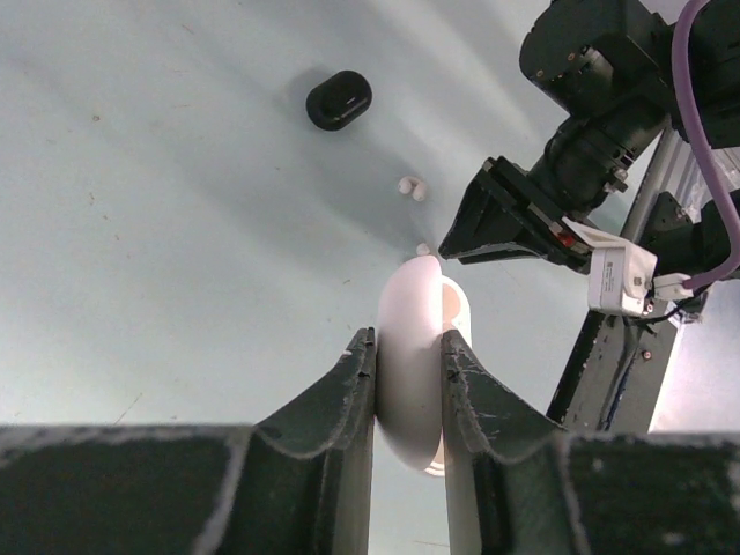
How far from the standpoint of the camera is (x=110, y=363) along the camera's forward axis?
13.27 inches

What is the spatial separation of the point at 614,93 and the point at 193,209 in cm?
30.3

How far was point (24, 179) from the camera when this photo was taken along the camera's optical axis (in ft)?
1.110

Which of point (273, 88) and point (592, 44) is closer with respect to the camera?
point (592, 44)

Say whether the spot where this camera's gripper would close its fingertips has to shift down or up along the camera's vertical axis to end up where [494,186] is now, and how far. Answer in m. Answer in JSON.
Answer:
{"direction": "up", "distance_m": 0.089}

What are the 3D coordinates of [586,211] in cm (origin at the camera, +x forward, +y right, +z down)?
(36.0, 16.4, -5.0)

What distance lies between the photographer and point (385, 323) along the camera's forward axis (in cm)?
13.6

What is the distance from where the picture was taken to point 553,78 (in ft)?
0.961

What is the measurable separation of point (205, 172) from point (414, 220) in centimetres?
18.2

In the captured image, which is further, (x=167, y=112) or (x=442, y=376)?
(x=167, y=112)

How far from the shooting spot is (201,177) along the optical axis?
386 millimetres

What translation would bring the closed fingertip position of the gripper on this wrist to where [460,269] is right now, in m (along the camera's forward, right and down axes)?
(0.323, 0.075, -0.026)

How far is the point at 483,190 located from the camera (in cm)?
39.8

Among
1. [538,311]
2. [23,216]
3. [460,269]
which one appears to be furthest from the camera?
[538,311]

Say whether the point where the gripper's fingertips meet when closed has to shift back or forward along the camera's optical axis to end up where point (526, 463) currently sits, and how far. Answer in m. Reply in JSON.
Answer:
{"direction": "back", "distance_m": 0.110}

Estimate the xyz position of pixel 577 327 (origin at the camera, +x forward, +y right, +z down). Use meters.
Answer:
(0.524, 0.228, 0.055)

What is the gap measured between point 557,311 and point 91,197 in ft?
1.413

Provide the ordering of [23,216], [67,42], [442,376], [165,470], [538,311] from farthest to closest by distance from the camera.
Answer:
1. [538,311]
2. [67,42]
3. [23,216]
4. [442,376]
5. [165,470]

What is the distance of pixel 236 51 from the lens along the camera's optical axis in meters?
0.418

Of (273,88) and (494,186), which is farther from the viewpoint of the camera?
(273,88)

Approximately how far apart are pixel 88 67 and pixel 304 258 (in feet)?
0.658

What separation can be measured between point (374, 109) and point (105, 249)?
25.4cm

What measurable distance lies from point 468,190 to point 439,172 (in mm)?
85

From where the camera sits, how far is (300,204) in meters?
0.415

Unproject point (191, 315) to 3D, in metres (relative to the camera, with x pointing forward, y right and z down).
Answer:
(0.363, -0.124, 0.026)

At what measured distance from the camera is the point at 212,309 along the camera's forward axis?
0.370 m

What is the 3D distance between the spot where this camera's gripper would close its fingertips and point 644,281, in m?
0.237
